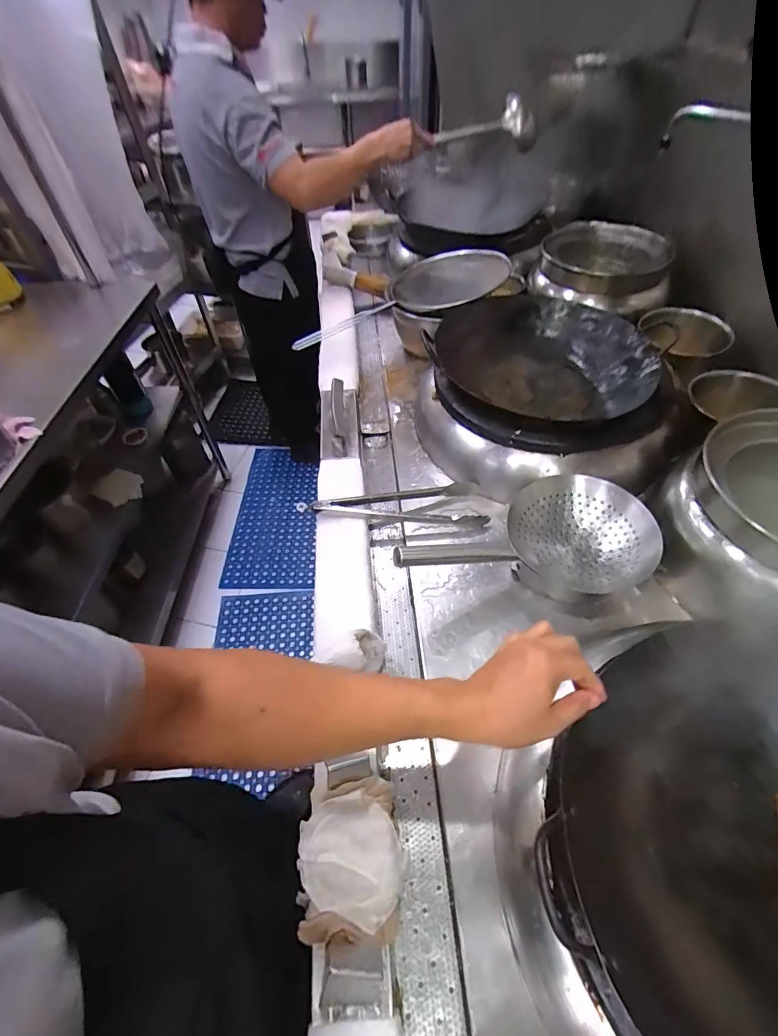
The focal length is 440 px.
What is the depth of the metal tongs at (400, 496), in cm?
83.1
